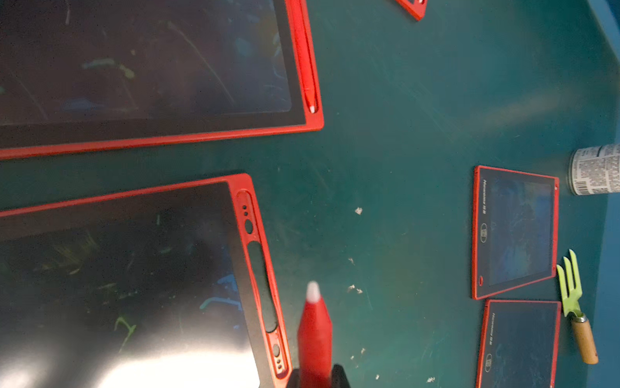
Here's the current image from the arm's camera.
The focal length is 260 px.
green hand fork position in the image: x=573, y=293
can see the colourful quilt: no
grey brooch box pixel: not in frame
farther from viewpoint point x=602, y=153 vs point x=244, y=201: point x=602, y=153
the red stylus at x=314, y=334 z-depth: 8 cm
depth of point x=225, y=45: 17 cm
